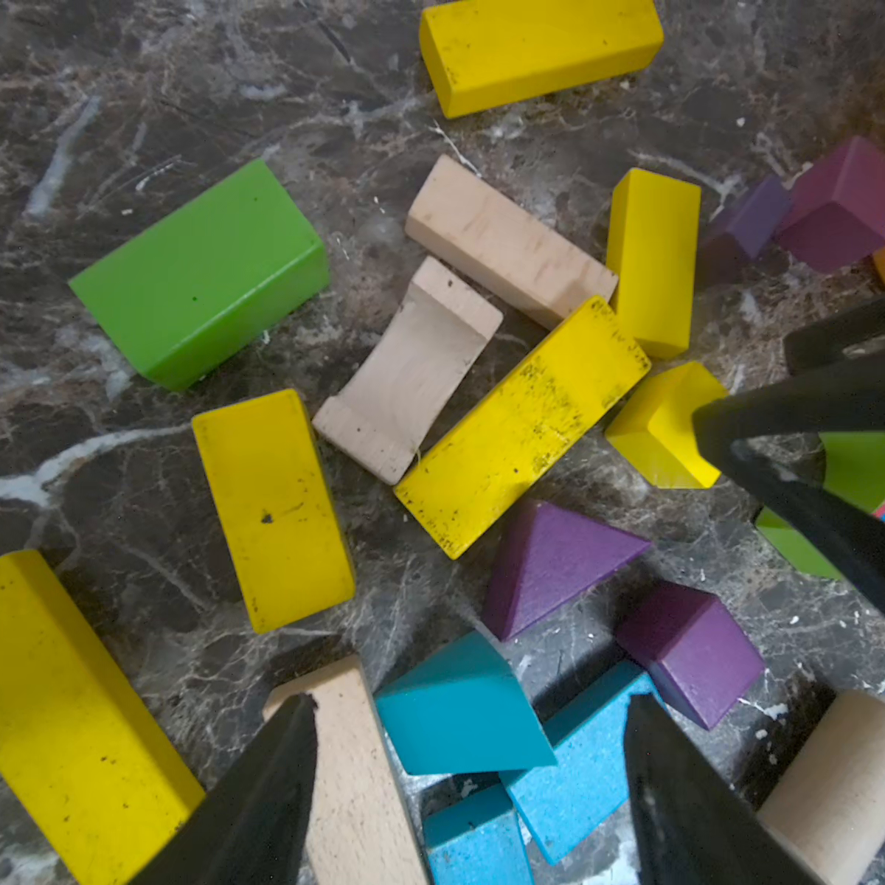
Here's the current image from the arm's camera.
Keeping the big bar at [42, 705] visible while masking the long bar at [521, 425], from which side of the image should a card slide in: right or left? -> Right.
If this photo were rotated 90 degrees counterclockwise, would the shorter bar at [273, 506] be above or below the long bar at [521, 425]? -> Below.
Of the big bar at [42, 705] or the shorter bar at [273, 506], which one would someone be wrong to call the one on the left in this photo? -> The shorter bar.
